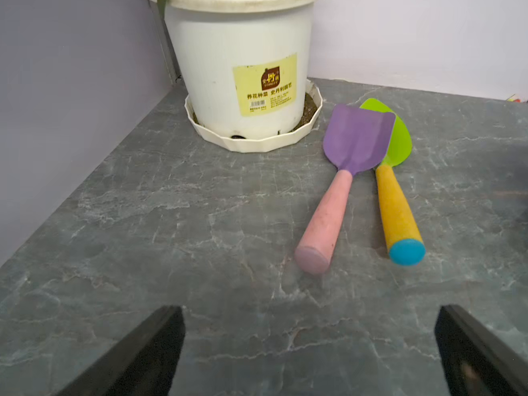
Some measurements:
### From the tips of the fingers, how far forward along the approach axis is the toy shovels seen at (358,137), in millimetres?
221 millimetres

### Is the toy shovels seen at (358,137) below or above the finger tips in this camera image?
above

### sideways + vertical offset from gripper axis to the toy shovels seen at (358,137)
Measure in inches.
right 2.5 inches / down 0.8 inches

